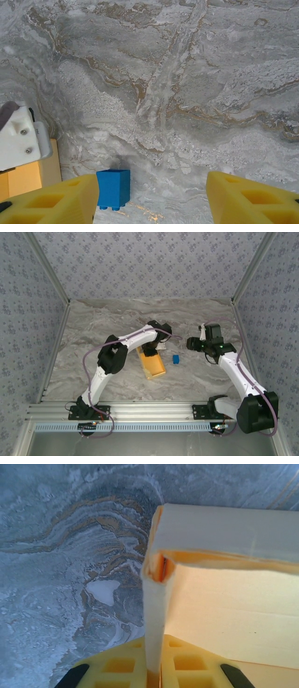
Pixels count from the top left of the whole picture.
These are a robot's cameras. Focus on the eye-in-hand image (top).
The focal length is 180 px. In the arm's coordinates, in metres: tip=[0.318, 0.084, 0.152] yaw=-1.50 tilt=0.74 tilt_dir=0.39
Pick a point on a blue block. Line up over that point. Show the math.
Blue block: at (113, 188)
Spot straight below the gripper: (183, 168)
Offset right in the picture: about -0.077 m
Offset up in the picture: about -0.020 m
Picture right, in the arm's axes = (cos(yaw), sin(yaw)) = (cos(-1.50), sin(-1.50)) = (0.071, -0.997)
Picture up, in the arm's axes = (-sin(yaw), cos(yaw)) = (0.997, 0.071)
Move = offset right * picture right + offset up * picture up = -0.077 * (0.071, -0.997) + (-0.020) * (0.997, 0.071) = (-0.025, 0.075) m
New position = tip + move = (0.318, 0.084) + (-0.025, 0.075) = (0.293, 0.159) m
Distance to move = sqrt((-0.025)^2 + 0.075^2) = 0.079 m
Lined up to begin with (within 0.02 m)? 0.079 >= 0.02, so no
